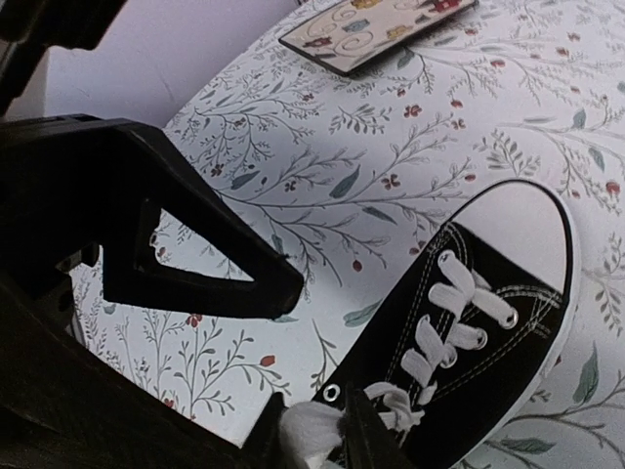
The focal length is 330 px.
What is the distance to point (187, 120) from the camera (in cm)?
45.9

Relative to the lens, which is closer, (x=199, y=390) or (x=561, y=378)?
(x=561, y=378)

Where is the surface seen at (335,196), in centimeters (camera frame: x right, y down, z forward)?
(1.6, -2.7, 25.2)

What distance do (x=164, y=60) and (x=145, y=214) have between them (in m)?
0.546

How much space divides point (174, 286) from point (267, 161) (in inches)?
8.67

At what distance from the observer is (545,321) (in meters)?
0.120

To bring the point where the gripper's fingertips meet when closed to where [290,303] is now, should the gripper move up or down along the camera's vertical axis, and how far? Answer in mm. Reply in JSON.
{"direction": "up", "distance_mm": 30}

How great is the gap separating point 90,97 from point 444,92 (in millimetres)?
538

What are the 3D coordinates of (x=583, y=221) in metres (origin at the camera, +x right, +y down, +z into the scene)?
(0.164, -0.007, 0.157)

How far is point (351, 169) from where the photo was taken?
0.260 meters

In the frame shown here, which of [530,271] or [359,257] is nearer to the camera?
[530,271]

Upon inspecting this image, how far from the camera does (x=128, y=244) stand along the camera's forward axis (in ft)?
0.346

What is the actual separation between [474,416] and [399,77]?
0.296 meters

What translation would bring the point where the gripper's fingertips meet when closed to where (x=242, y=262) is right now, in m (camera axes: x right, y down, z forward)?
(-0.023, -0.043, 0.008)

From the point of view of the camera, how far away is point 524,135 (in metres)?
0.206

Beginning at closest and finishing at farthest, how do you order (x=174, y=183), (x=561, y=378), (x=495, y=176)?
1. (x=174, y=183)
2. (x=561, y=378)
3. (x=495, y=176)

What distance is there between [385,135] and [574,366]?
0.217 meters

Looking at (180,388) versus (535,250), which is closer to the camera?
(535,250)

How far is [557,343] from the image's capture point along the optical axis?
0.118 metres

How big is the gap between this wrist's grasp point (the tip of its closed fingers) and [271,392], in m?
0.111

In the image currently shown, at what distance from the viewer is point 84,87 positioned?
1.413 ft

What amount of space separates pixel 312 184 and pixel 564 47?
0.292 meters

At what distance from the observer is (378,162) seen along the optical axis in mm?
252

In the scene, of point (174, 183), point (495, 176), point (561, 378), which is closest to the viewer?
point (174, 183)

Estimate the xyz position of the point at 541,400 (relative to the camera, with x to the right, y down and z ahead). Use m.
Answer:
(0.113, 0.083, 0.125)

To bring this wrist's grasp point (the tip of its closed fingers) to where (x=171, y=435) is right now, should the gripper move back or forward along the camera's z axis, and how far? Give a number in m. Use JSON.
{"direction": "back", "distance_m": 0.055}

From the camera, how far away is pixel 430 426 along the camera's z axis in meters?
0.123
